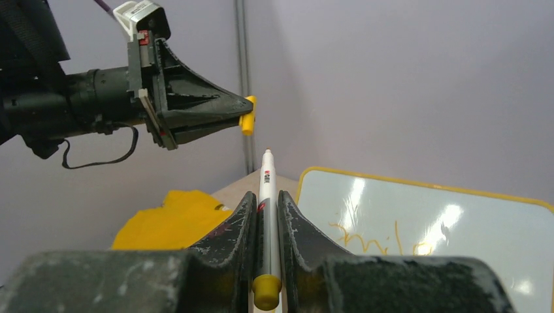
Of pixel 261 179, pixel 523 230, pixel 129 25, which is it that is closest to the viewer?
pixel 261 179

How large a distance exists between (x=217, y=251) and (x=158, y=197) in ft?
2.66

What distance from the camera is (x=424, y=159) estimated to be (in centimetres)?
70.4

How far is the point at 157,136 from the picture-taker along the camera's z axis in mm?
270

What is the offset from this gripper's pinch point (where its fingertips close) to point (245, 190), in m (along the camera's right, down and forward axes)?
(-0.099, 0.085, 0.771)

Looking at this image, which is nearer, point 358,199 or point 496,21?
point 358,199

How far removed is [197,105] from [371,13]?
0.59m

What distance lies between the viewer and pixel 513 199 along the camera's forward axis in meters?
0.36

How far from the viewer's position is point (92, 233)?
688 millimetres

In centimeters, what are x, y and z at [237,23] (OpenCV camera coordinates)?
(-12.7, -43.3, 89.9)

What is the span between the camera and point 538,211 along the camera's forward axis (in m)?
0.35

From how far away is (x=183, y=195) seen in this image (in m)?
0.75

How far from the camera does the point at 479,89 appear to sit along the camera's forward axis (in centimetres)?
58.8

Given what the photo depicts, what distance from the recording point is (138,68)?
9.90 inches

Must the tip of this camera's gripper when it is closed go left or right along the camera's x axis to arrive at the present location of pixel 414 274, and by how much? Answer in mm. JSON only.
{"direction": "right", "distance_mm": 20}

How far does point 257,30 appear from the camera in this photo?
0.89 metres

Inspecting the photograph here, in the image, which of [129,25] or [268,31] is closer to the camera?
[129,25]

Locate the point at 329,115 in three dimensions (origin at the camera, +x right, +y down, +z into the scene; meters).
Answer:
(0.153, -0.127, 0.827)

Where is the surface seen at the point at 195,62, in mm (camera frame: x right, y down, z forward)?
(-234, -275, 810)

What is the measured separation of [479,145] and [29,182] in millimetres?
960

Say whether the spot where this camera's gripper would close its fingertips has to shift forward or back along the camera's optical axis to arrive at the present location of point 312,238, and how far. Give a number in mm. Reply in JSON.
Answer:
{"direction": "back", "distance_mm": 63}

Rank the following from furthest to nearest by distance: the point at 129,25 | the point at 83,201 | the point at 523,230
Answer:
the point at 83,201 > the point at 523,230 > the point at 129,25

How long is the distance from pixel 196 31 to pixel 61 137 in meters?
0.62

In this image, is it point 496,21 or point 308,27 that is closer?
point 496,21

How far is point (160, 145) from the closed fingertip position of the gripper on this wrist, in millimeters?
178

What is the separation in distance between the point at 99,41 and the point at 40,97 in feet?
1.49

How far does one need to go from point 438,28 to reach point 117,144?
0.78 meters
